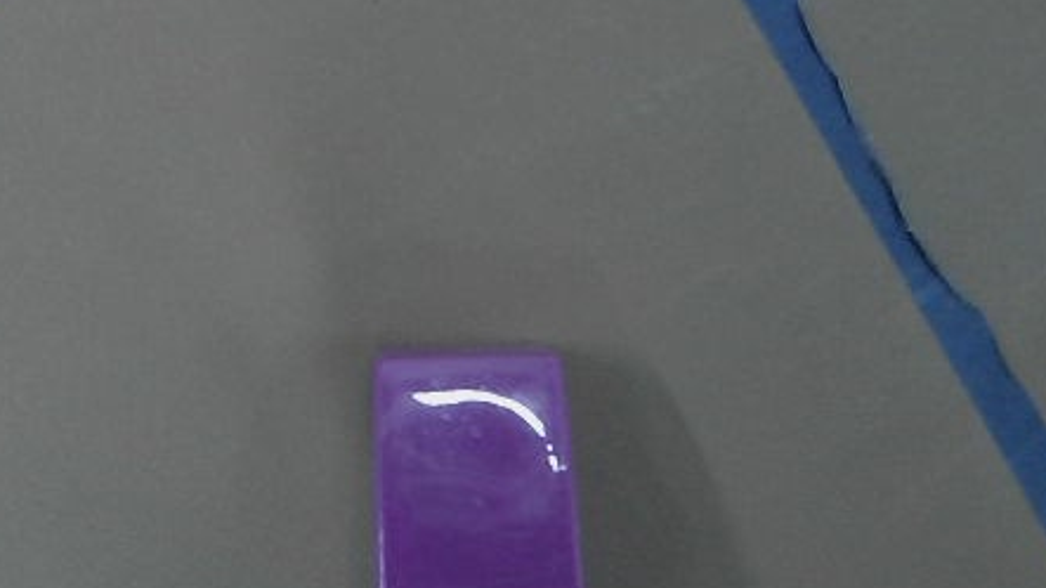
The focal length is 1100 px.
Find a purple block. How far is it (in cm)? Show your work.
Position in the image: (480, 570)
Opposite edges: (378, 528), (574, 524)
Size in pixels = √((574 − 378)² + (528 − 524)²) = 196 px
Actual size ≈ 3.0 cm
Distance from the camera = focal length × actual size / size in pixels = 1100 × 3.0 / 196 = 16.8 cm
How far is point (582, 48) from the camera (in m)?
0.210
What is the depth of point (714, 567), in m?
0.202
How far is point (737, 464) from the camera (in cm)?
20.4
